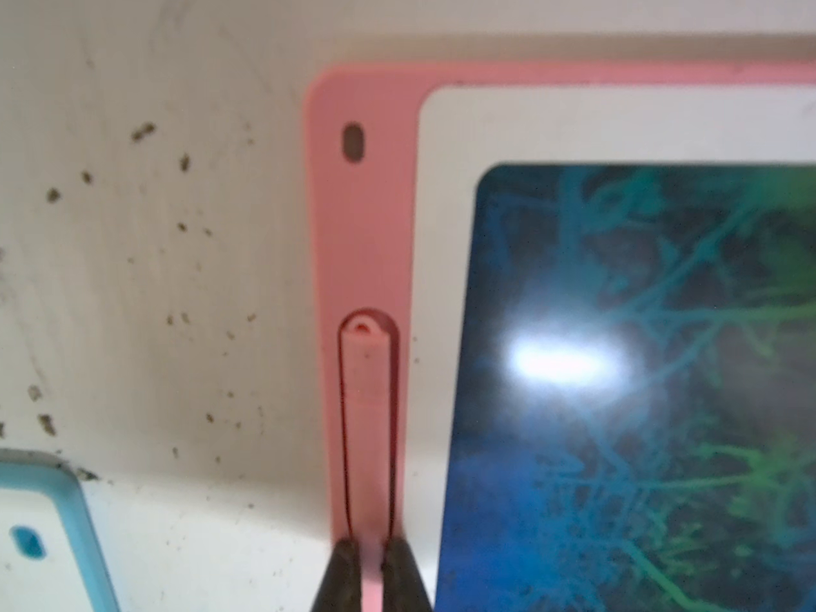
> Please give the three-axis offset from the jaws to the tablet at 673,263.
right: 1.8 inches; up: 2.6 inches; forward: 0.0 inches
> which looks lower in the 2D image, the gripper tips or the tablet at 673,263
the gripper tips
